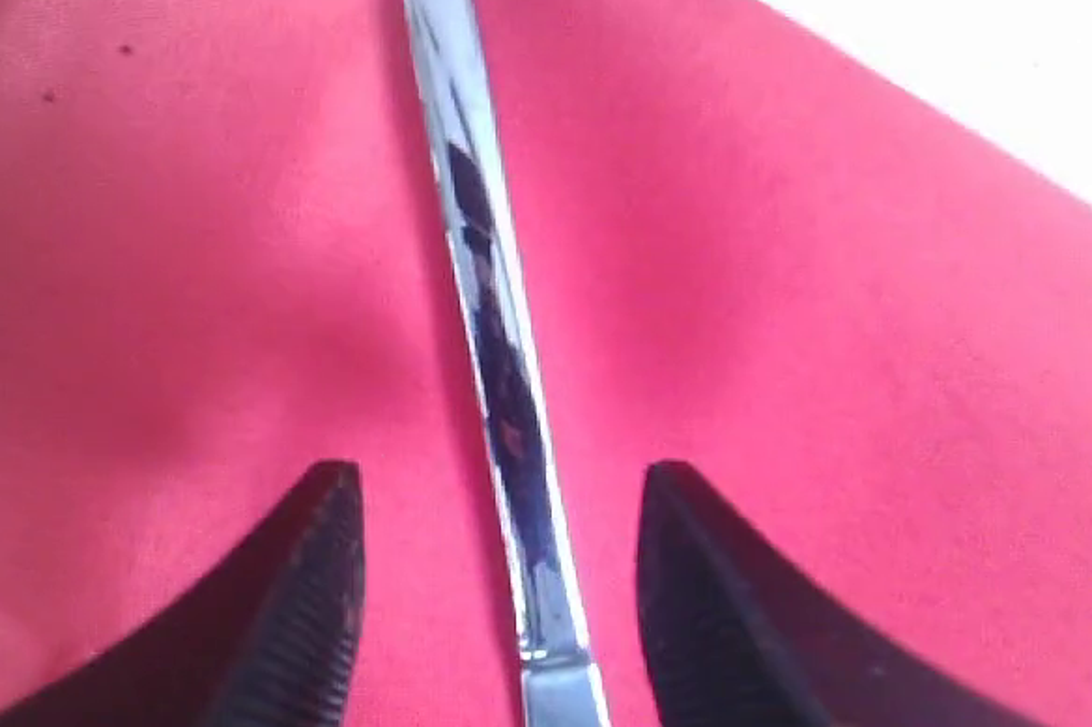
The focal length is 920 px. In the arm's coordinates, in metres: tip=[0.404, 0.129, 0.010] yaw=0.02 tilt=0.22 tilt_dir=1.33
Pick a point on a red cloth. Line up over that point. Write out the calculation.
Red cloth: at (178, 298)
Going straight down, the gripper lands at: (497, 473)
Error right in the picture ≈ -0.047 m
Error up in the picture ≈ 0.026 m
Picture right, in the arm's axes = (cos(yaw), sin(yaw)) = (cos(0.02), sin(0.02)) = (1.000, 0.020)
Picture up, in the arm's axes = (-sin(yaw), cos(yaw)) = (-0.020, 1.000)
Move = error right × picture right + error up × picture up = -0.047 × (1.000, 0.020) + 0.026 × (-0.020, 1.000) = (-0.048, 0.025) m
Goal = tip + move = (0.404, 0.129) + (-0.048, 0.025) = (0.356, 0.154) m
Length of the move = √((-0.048)² + 0.025²) = 0.054 m
Lined up before moving (within 0.02 m)? 0.054 ≥ 0.02, so no
